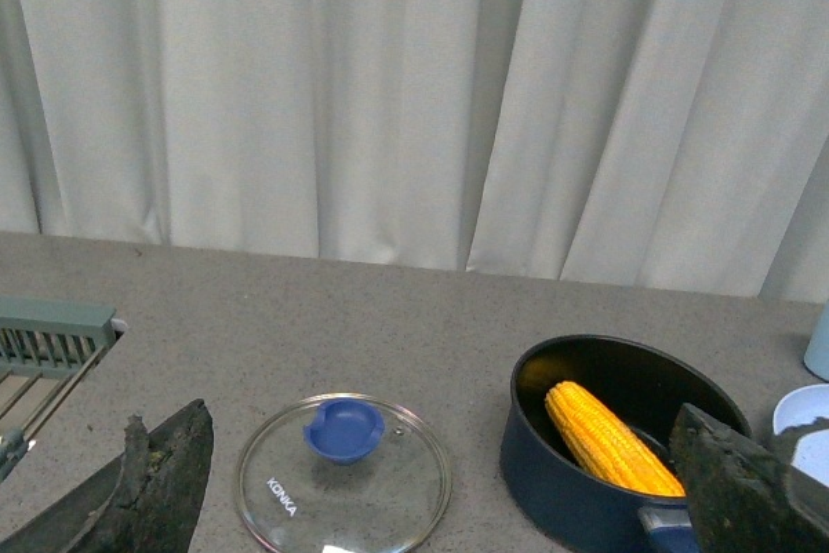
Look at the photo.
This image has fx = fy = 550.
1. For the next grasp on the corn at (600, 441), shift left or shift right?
right
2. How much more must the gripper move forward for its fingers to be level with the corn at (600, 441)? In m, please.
0.228 m
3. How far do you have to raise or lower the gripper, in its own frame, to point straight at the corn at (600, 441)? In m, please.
down by 0.211 m
